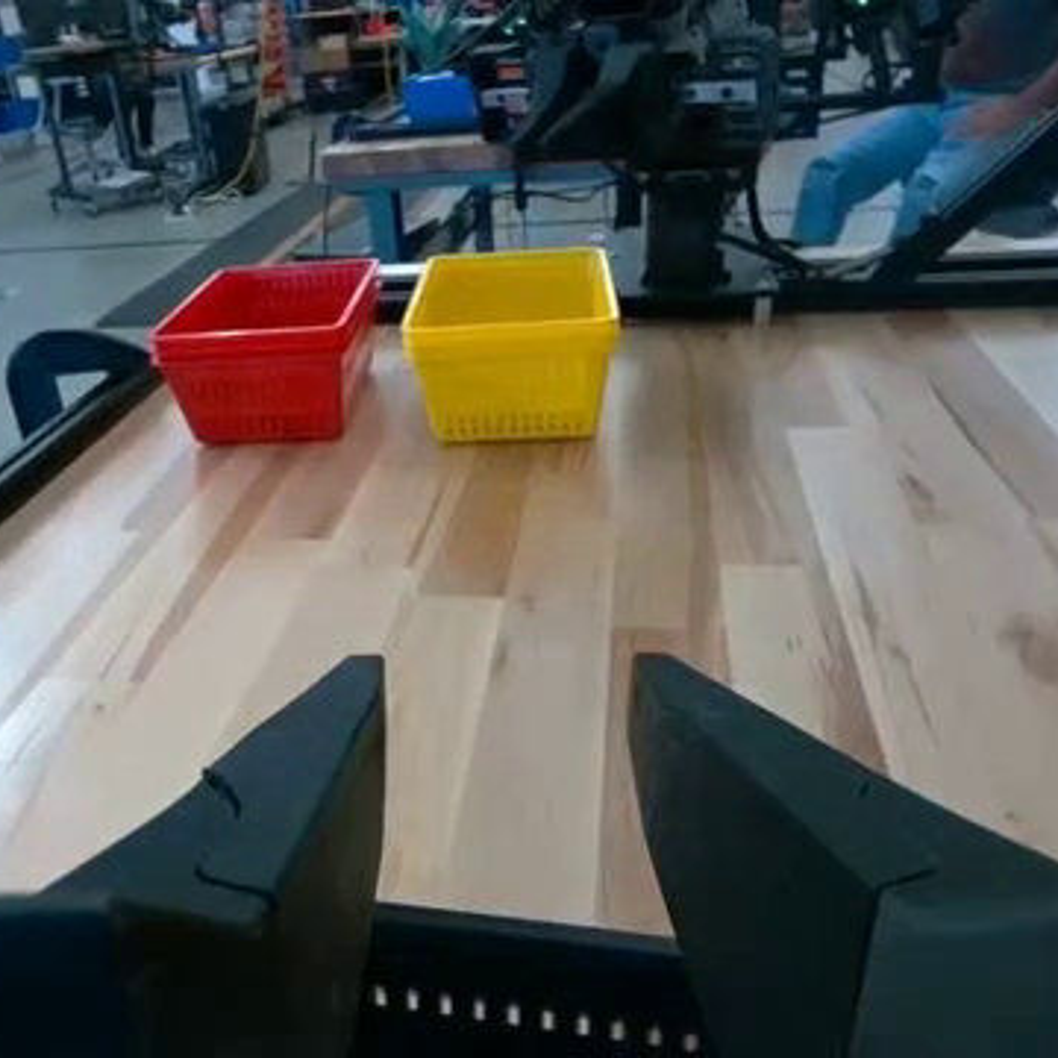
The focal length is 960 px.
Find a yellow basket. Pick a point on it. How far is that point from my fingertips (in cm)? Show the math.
Where the fingertips would meet: at (521, 704), depth ≈ 11.0 cm
Yellow basket: at (495, 395), depth ≈ 52.6 cm
Ahead = object depth - fingertip depth = 52.6 - 11.0 = 41.6 cm
Right of the fingertips ≈ 2.4 cm
Down from the fingertips ≈ -9.8 cm
Total distance = √(ahead² + right² + down²) = √(41.6² + 2.4² + (-9.8)²) = 42.8 cm
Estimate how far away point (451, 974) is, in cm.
23.1
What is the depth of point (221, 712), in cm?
35.8
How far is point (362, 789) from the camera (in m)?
0.083
